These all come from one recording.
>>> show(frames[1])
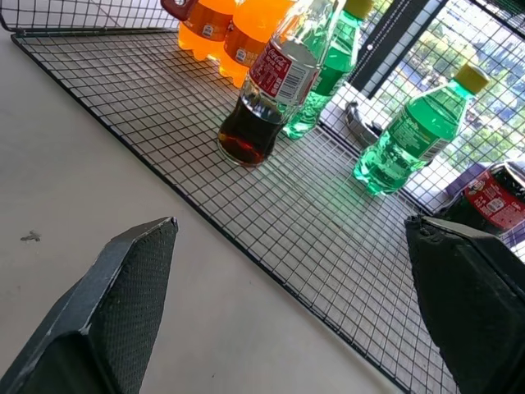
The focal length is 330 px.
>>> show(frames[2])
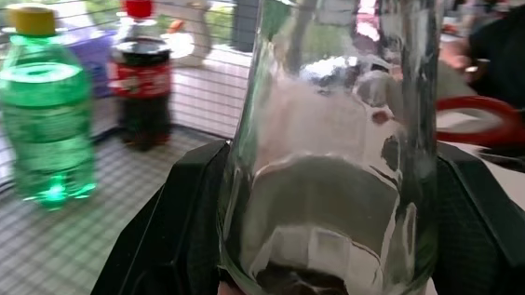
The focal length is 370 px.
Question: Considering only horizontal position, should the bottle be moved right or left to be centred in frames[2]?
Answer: Right

